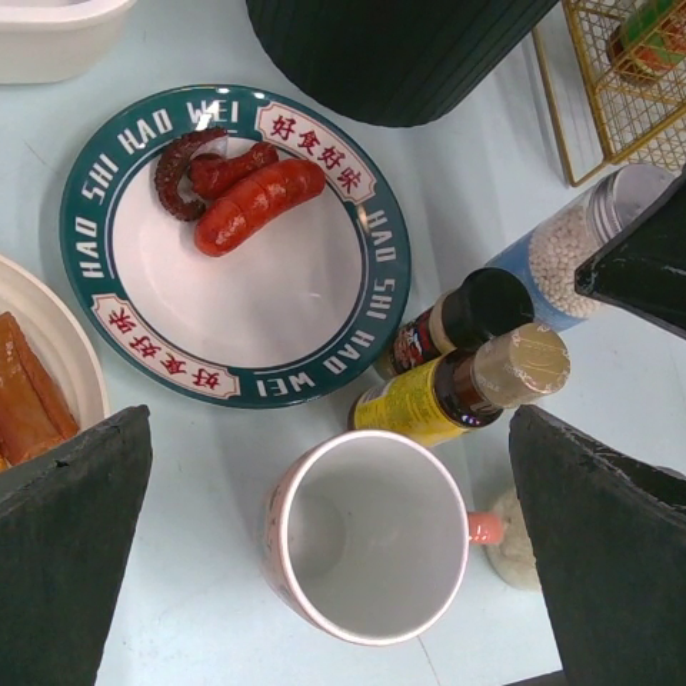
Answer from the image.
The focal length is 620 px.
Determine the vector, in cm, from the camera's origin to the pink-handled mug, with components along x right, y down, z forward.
1.7, 9.7, 30.8

